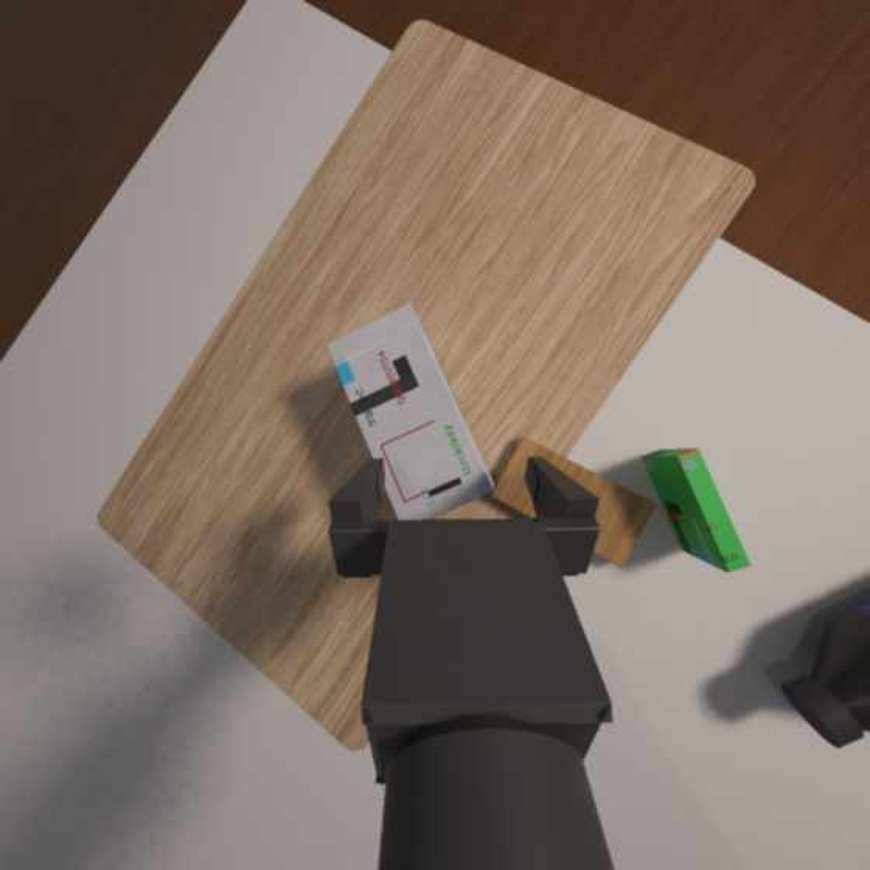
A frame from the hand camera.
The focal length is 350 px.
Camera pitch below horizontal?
81°

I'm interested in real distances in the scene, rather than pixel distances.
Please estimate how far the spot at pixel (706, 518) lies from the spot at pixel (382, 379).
19.7 centimeters

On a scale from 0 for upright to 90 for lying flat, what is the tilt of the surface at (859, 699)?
47°

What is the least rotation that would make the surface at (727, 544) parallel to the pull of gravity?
89°

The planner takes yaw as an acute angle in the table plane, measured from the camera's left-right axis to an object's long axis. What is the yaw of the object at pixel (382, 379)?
66°

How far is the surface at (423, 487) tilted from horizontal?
0°

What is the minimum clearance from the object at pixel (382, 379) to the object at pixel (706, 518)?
10.3 centimeters

